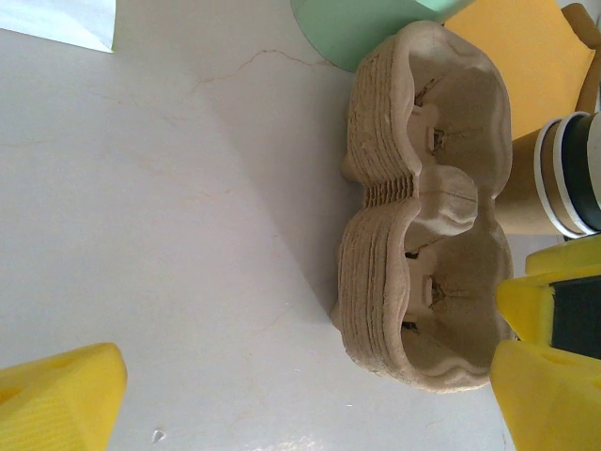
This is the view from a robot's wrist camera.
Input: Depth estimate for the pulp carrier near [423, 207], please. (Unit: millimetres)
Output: Around 209 millimetres.
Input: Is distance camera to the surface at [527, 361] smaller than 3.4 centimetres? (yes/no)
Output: no
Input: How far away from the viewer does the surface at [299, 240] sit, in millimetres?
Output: 253 millimetres.
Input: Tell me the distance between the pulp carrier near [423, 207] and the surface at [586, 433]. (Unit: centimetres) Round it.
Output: Around 15 centimetres.
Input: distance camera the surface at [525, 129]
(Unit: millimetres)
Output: Roughly 337 millimetres.
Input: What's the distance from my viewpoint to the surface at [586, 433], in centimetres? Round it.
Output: Around 6 centimetres.
